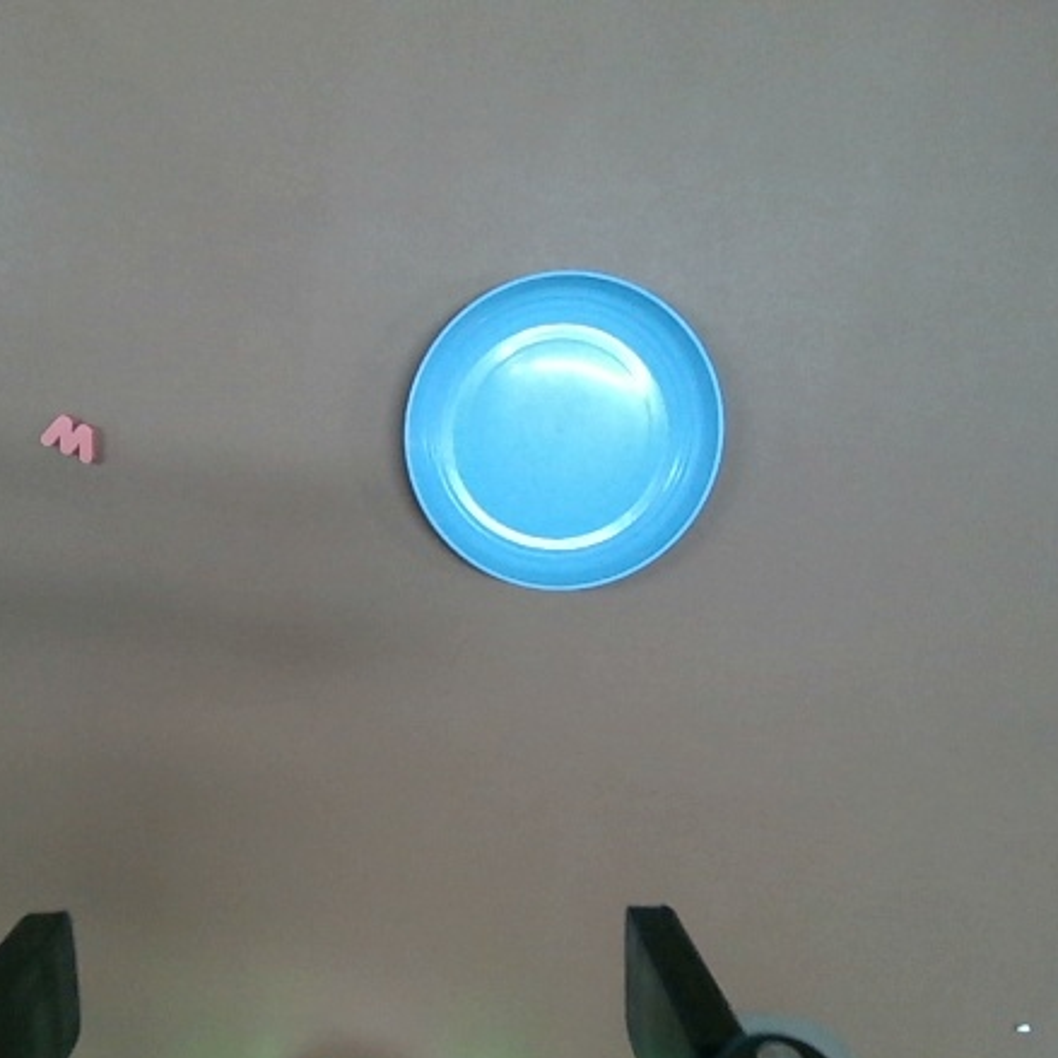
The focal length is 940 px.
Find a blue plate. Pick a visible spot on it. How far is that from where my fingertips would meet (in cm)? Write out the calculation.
Where the fingertips would meet: at (353, 921), depth ≈ 16.4 cm
Blue plate: at (562, 420), depth ≈ 59.2 cm
Ahead = object depth - fingertip depth = 59.2 - 16.4 = 42.8 cm
Right of the fingertips ≈ 10.4 cm
Down from the fingertips ≈ -16.2 cm
Distance = √(ahead² + right² + down²) = √(42.8² + 10.4² + (-16.2)²) = 46.9 cm
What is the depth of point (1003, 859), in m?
0.653
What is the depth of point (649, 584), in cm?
61.8
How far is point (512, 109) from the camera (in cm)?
55.5
